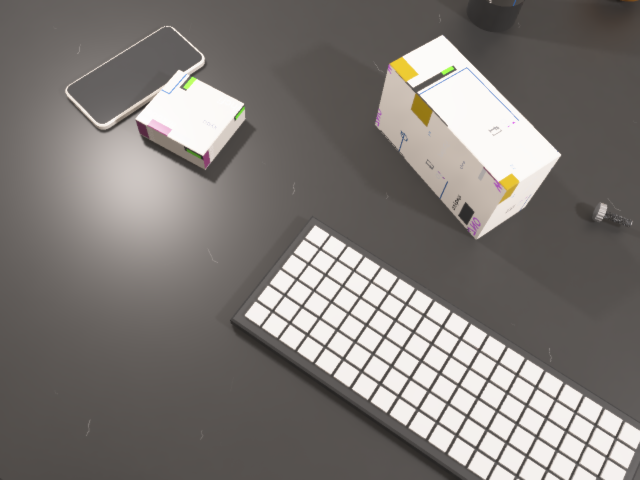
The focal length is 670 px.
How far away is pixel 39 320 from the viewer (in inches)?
23.66

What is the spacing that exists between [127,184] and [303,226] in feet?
0.590

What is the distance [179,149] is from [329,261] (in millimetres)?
192

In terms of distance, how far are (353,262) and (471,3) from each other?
36.3 cm

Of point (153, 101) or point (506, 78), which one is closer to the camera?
point (153, 101)

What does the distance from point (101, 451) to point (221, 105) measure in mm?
346

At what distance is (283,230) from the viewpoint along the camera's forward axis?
65.6cm

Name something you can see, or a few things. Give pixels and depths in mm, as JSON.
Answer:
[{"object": "box", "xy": [462, 136], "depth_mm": 599}, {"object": "bolt", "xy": [603, 213], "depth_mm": 667}]

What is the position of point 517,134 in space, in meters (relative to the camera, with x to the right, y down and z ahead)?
(0.177, -0.095, 0.604)

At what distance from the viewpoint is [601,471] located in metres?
0.560

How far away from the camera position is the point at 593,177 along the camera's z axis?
706 mm

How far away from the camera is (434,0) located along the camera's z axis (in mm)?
804

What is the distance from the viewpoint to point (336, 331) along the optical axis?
0.599 meters

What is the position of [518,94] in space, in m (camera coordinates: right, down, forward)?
(0.221, -0.162, 0.749)

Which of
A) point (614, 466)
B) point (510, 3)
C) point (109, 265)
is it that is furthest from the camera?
point (510, 3)

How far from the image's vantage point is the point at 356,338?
598 millimetres

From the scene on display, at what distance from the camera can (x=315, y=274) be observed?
619 mm

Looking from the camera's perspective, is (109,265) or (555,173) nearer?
(109,265)
